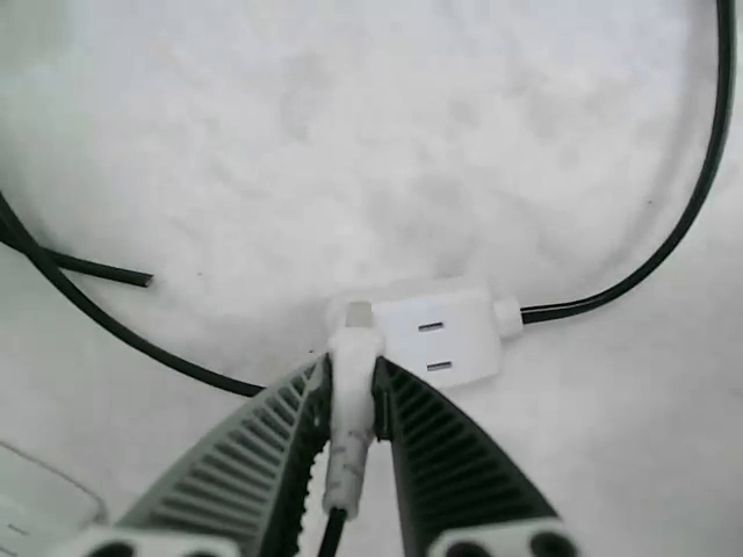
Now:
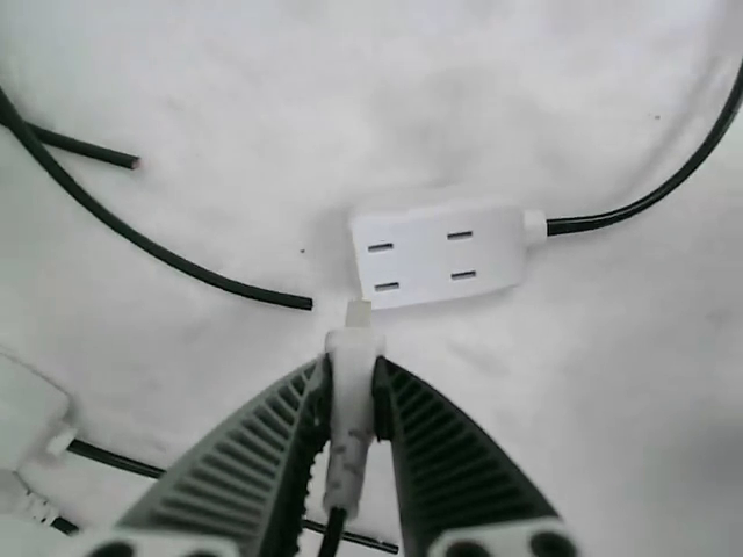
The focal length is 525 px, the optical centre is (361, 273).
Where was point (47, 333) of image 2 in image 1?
[70, 435]
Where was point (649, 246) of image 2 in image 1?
[635, 328]
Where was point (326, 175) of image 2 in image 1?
[320, 281]
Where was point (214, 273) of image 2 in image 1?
[222, 373]
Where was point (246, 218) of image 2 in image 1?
[249, 323]
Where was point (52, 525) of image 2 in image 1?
out of view
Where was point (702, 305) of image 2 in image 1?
[697, 381]
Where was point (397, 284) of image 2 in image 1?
hidden
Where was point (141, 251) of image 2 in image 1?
[154, 357]
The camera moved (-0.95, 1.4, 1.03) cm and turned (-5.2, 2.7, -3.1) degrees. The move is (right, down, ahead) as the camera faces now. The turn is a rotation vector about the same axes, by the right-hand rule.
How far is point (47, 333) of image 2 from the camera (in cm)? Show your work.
In image 1: (70, 435)
Lens distortion: small
With the camera's turn undone = (70, 435) rotated by (5.2, -2.7, 3.1) degrees = (37, 371)
Parallax in y = 371 − 333 = 38 px
Pixels from centre = 371 − 273 = 98 px
Depth = (focal length × move down − pixels from centre × move ahead) / parallax = (525 × 1.4 − 98 × 1.03) / 38 = (735 − 100.94) / 38 = 634.06 / 38 = 16.7 cm
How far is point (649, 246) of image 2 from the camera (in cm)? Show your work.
In image 1: (635, 328)
Lens distortion: small
With the camera's turn undone = (635, 328) rotated by (5.2, -2.7, 3.1) degrees = (601, 293)
Parallax in x = 601 − 649 = -48 px
Pixels from centre = 601 − 361 = 240 px
Depth = (focal length × move right − pixels from centre × move ahead) / parallax = (525 × (-0.95) − 240 × 1.03) / (-48) = (-498.75 − 247.2) / (-48) = -745.95 / (-48) = 15.5 cm
